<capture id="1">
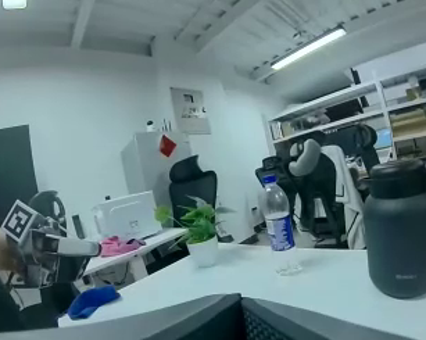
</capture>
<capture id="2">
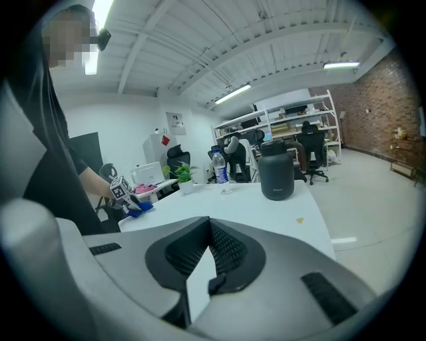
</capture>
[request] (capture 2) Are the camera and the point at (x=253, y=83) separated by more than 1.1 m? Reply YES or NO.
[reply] YES.
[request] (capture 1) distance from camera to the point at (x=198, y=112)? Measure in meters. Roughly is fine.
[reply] 2.7 m.
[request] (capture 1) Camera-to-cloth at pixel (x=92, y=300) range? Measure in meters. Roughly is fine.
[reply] 0.5 m.
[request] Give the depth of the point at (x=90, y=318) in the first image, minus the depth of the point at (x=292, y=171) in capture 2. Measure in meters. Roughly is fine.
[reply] 0.1 m.
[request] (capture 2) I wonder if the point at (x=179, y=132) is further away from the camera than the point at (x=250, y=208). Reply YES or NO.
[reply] YES.
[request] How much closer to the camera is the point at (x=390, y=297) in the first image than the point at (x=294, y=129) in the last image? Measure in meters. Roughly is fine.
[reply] 2.0 m.
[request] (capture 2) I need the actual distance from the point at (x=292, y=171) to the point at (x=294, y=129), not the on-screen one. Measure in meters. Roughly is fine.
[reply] 2.9 m.
